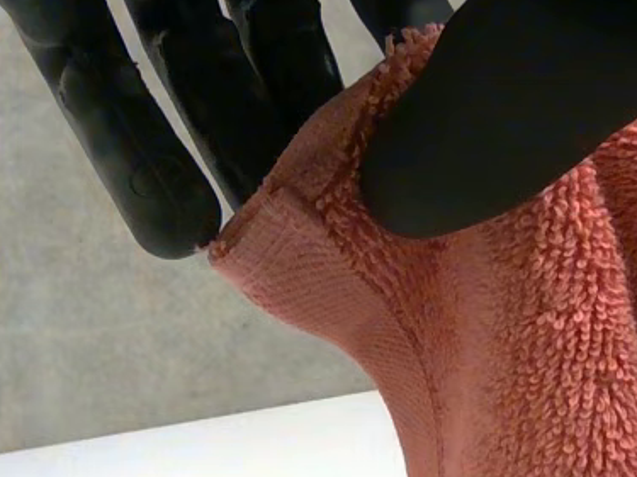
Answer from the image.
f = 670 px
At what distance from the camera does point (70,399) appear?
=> 74.0 cm
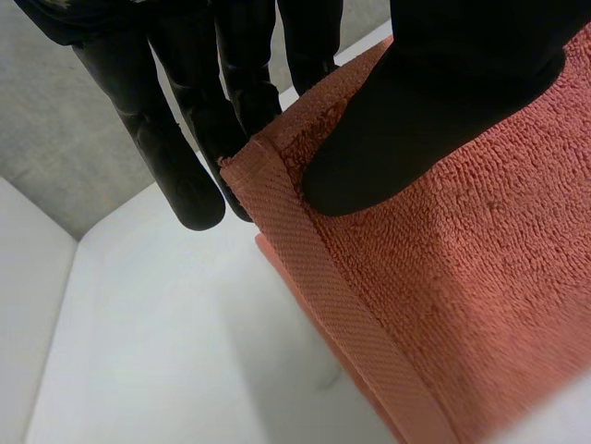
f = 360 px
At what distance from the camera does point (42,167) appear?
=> 60.7 cm
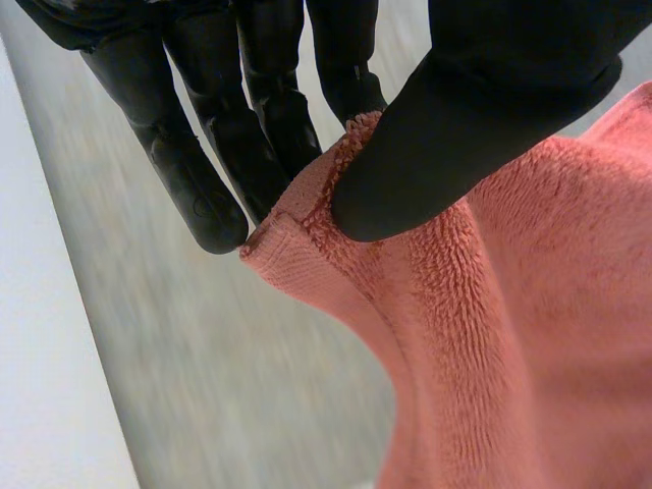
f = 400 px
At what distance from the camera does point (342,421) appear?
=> 57.5 cm
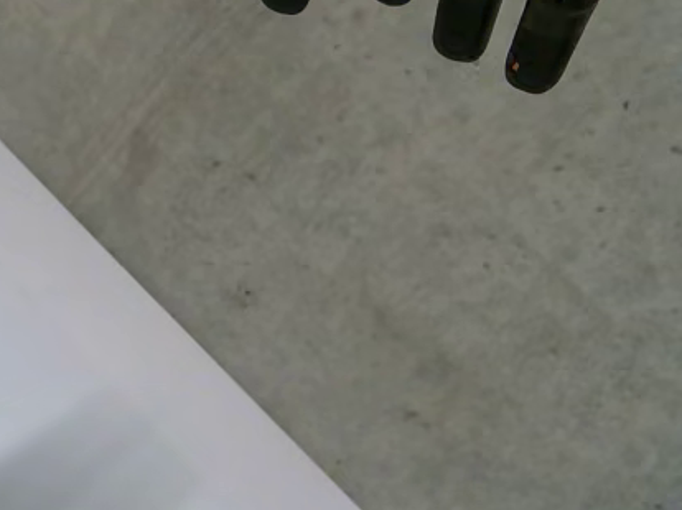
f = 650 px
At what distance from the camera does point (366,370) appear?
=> 65.7 cm
